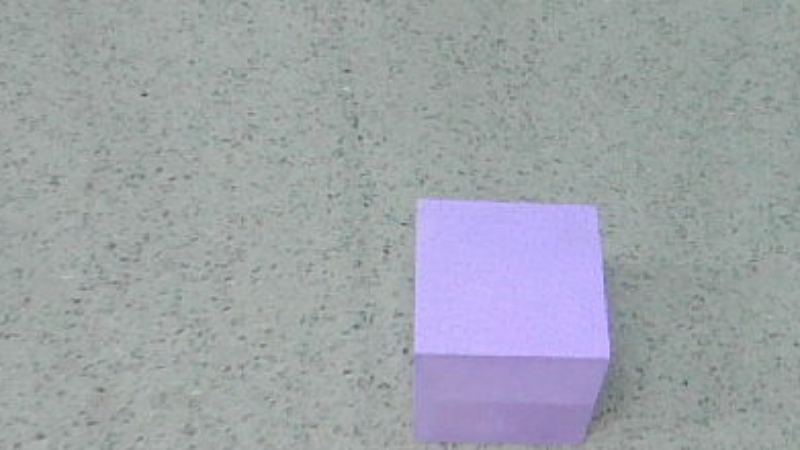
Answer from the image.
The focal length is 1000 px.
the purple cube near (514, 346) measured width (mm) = 59
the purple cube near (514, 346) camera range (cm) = 30
